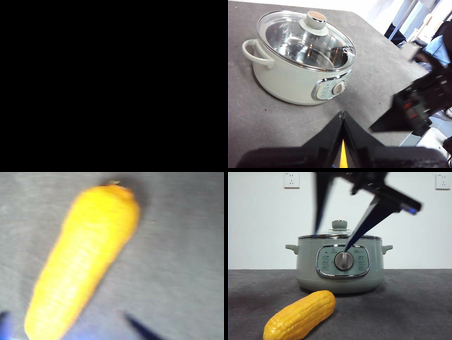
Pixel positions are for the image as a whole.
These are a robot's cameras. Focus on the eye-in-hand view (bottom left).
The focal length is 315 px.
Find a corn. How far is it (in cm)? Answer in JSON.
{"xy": [84, 264], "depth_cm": 21.9}
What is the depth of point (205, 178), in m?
0.213
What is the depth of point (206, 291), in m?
0.219
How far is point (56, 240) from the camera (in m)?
0.258
